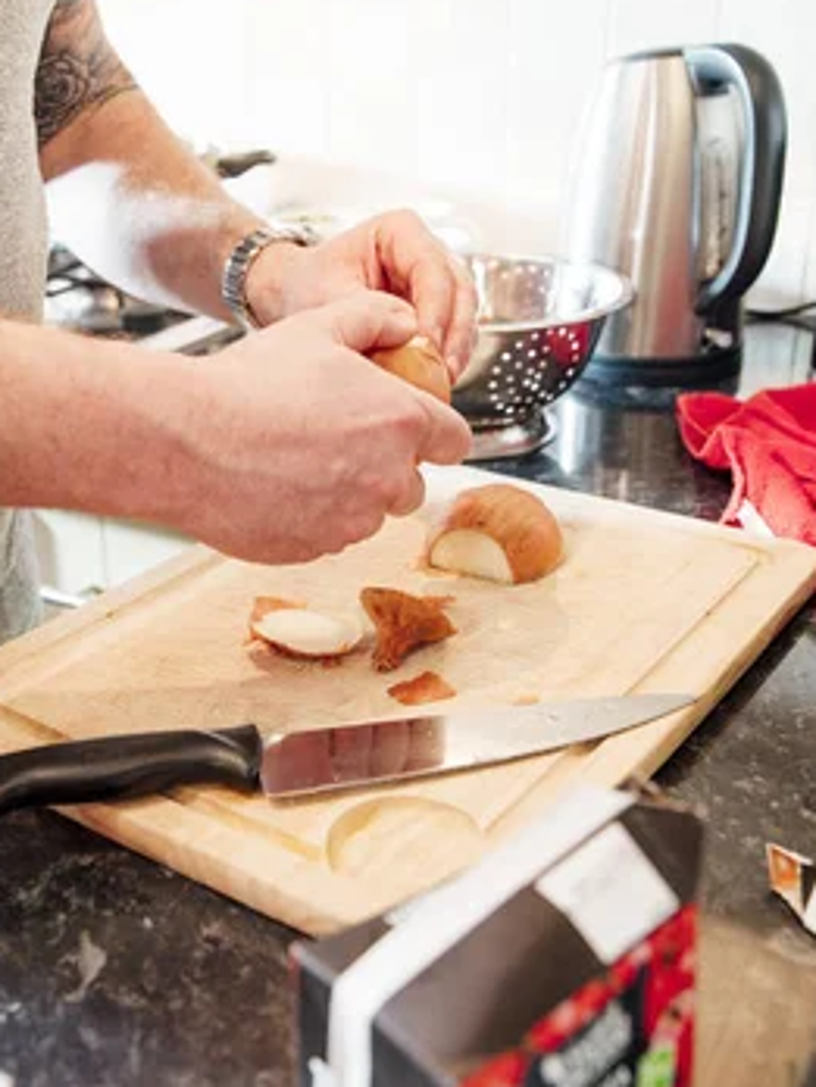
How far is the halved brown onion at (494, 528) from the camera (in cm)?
95.0
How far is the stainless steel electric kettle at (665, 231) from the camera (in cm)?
136.6
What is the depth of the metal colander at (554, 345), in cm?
123.9
